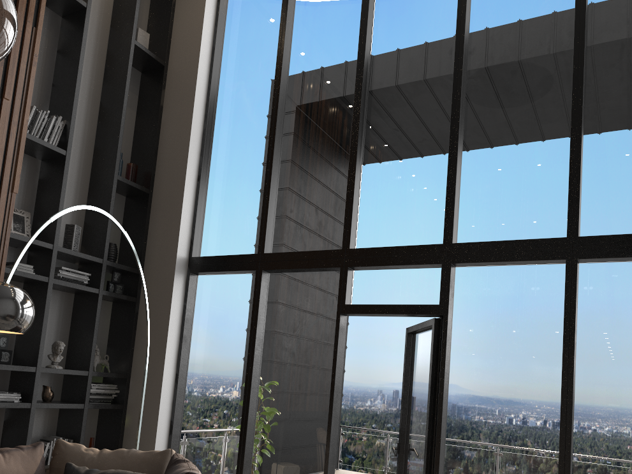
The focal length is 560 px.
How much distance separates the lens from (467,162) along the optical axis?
446 cm

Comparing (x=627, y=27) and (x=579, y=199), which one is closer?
(x=579, y=199)

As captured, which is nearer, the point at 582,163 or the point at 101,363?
the point at 582,163

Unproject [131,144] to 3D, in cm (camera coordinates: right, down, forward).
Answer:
(-191, -94, 600)

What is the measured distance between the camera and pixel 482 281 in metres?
4.14

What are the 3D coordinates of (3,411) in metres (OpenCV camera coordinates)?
(-2.61, 1.44, 4.48)

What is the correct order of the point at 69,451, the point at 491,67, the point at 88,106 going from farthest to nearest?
the point at 88,106, the point at 491,67, the point at 69,451

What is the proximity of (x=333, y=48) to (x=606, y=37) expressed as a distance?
2.26 m

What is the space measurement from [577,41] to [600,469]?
2.95 m

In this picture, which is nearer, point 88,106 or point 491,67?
point 491,67

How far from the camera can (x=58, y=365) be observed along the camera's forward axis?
15.5 feet

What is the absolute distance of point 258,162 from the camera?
18.1 ft

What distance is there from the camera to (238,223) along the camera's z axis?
5.44 metres

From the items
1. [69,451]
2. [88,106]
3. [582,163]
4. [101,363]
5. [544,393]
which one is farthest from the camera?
[88,106]

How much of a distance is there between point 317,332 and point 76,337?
7.34ft

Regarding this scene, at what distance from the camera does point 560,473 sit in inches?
135

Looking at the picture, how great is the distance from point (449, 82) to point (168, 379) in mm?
3567

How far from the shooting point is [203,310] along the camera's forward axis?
5.37 meters

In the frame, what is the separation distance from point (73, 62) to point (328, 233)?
2.68m

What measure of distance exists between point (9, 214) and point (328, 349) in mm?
2656

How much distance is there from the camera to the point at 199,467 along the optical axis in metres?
4.91

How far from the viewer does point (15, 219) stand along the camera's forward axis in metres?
4.65

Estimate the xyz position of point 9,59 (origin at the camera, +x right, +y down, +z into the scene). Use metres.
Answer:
(-2.27, -1.29, 4.39)
